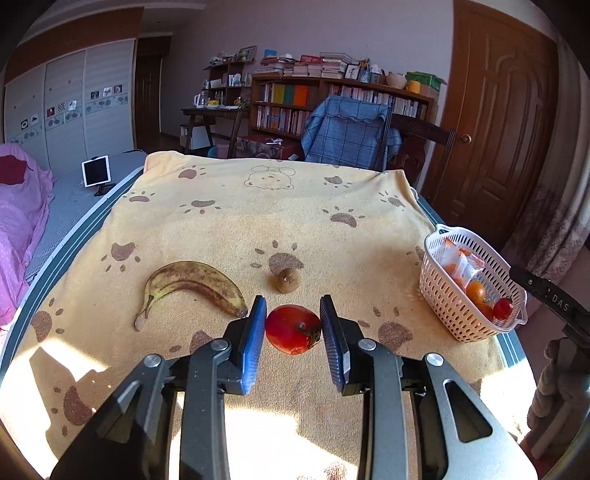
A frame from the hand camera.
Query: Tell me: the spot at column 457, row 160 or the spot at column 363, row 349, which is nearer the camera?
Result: the spot at column 363, row 349
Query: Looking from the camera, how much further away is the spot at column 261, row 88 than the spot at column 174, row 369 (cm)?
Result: approximately 174.5 cm
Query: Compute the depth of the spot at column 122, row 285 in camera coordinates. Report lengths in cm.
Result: approximately 21.7 cm
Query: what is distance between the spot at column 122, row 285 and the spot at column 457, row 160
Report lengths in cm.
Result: approximately 174.0 cm
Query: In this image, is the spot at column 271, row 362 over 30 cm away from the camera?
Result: no
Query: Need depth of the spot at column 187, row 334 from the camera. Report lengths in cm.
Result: approximately 19.3 cm
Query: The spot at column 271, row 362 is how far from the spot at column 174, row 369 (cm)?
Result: approximately 13.5 cm
